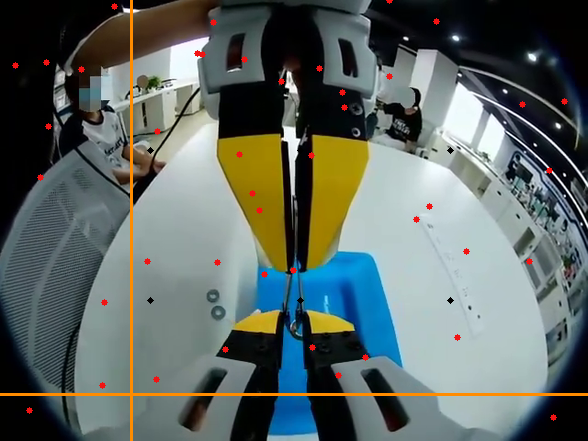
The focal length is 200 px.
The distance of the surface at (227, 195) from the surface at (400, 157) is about 64.3 cm.
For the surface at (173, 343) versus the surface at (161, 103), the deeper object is the surface at (161, 103).
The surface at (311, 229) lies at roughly 6.8 cm from the camera.
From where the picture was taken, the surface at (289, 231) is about 6.9 cm away.
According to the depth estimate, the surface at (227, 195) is 31.9 cm from the camera.
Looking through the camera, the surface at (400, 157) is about 63.8 cm away.
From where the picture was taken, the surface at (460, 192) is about 56.9 cm away.
